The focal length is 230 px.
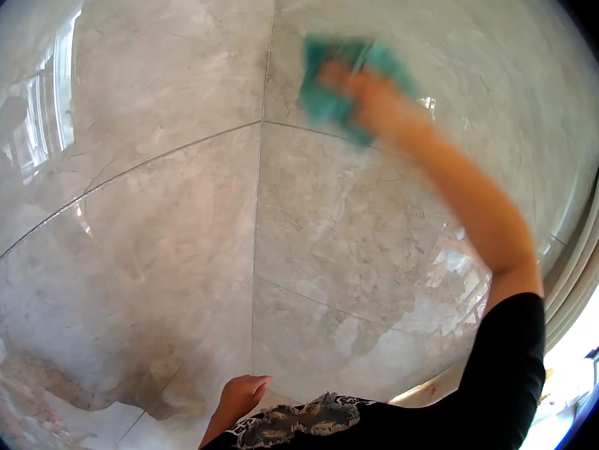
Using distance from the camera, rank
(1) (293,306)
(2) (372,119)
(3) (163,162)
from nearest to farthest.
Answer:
(3) (163,162), (2) (372,119), (1) (293,306)

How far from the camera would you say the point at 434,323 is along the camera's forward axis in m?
0.453

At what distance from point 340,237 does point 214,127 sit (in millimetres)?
298

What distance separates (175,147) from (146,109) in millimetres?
63

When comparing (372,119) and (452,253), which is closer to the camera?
(372,119)

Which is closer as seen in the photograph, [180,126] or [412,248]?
[180,126]

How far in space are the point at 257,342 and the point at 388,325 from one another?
0.556 m

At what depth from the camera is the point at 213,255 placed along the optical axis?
0.370 meters

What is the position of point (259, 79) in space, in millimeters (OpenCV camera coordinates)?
(-62, -236, 316)

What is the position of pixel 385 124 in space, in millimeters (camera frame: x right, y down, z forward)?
(119, -135, 277)

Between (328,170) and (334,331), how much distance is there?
45.4 cm

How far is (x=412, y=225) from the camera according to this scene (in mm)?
373

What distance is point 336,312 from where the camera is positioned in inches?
21.93

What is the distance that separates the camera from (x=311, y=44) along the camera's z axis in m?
0.263

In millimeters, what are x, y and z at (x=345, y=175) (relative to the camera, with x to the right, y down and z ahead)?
(78, -83, 374)

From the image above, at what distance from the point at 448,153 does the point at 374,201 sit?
0.517ft

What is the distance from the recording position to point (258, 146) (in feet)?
1.300

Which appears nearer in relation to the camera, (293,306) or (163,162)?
(163,162)

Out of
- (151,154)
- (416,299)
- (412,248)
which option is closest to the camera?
(151,154)

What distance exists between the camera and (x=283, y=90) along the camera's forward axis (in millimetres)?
334

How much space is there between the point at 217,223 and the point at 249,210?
107mm

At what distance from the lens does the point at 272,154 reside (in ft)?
1.326

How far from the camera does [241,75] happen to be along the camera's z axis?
0.271m
